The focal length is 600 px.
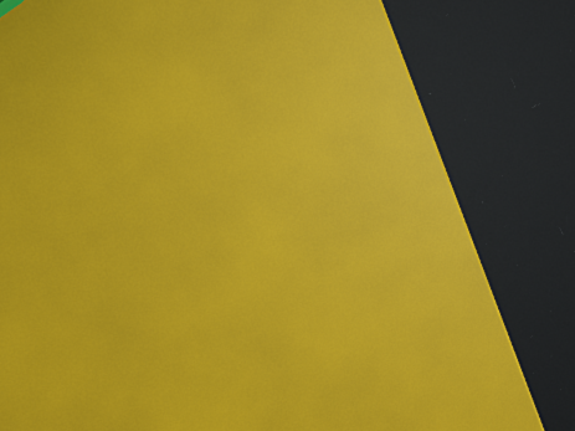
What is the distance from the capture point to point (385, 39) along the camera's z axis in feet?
0.743

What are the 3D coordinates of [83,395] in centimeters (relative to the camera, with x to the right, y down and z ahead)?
(-7.6, 6.7, 21.7)

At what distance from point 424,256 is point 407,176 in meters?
0.034

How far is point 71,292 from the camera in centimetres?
20.9

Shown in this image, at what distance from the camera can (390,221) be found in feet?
0.787

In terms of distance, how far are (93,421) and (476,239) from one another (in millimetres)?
1079

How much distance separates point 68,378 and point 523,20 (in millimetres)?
1143

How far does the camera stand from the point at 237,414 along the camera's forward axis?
235 mm

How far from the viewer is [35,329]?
208mm

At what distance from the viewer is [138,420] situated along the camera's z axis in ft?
0.736

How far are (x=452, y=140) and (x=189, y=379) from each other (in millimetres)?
1006

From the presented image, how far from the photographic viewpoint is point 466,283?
0.835ft

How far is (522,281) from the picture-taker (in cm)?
125.1

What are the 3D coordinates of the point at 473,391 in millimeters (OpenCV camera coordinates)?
(81, 77, 265)

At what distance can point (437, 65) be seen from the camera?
1.117 metres

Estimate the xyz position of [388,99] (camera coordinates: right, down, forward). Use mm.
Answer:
(37, -43, 231)
